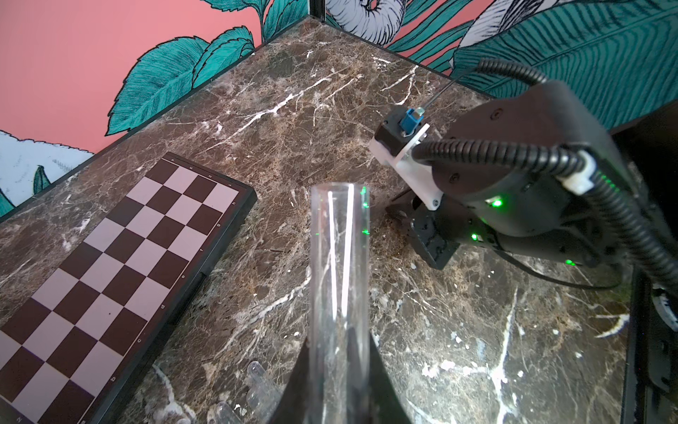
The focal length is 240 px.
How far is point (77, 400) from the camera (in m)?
0.211
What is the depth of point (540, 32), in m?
0.423
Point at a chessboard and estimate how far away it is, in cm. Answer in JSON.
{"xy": [83, 339], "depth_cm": 23.2}
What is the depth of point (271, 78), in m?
0.472
